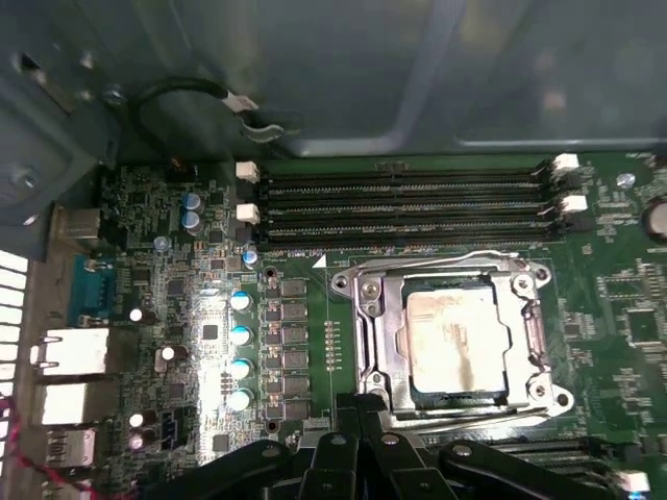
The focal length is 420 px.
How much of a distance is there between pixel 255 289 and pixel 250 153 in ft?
0.21

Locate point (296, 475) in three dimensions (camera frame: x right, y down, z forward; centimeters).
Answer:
(-0.9, 5.6, 10.4)

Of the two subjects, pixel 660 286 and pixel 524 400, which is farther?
pixel 660 286

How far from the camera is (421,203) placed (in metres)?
0.20

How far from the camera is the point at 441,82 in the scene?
156 millimetres

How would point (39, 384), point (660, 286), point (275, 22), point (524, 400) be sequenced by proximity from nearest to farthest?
point (275, 22) < point (39, 384) < point (524, 400) < point (660, 286)

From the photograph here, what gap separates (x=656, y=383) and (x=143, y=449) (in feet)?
0.74

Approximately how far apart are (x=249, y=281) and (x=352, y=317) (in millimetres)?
49

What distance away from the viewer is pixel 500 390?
0.573ft

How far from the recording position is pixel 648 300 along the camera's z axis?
19.2cm

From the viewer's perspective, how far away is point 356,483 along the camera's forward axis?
3.61 inches

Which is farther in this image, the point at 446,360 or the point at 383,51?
the point at 446,360

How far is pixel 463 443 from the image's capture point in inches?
4.36

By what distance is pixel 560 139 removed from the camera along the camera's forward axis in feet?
0.66

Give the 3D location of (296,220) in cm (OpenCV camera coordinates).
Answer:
(-1.6, -1.6, 19.3)

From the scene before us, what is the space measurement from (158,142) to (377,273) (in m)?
0.11

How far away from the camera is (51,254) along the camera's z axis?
0.16 meters

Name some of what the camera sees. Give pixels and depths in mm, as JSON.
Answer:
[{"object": "cpu", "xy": [455, 338], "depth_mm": 177}, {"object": "cover", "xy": [380, 333], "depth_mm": 179}, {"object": "thin lever", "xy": [458, 257], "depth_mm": 191}, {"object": "green board", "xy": [210, 261], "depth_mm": 190}]
